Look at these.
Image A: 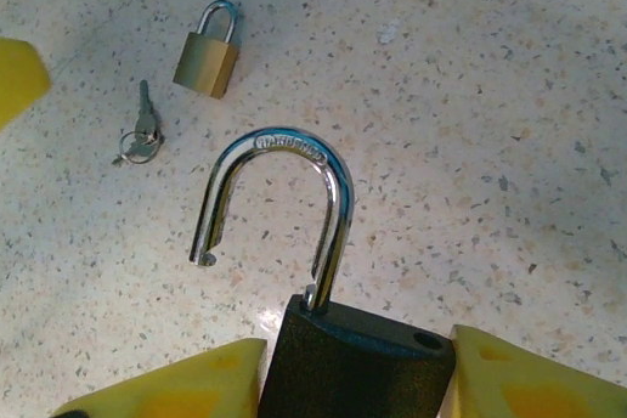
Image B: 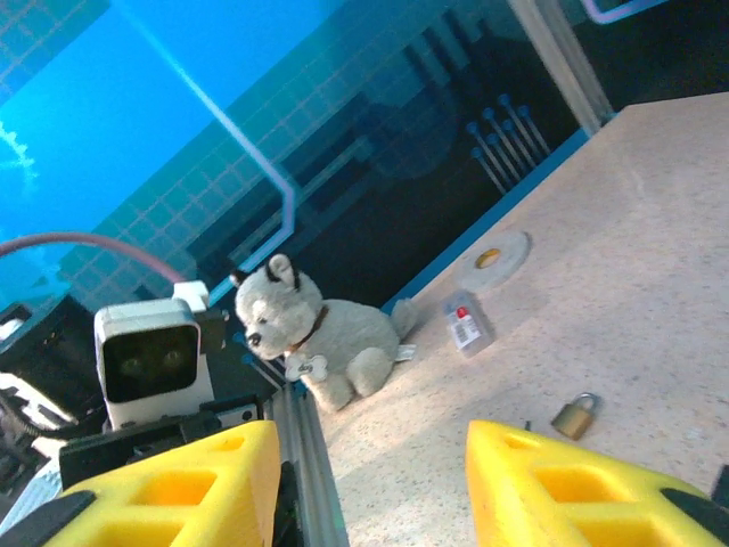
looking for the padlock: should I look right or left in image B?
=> right
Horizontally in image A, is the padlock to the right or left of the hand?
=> left
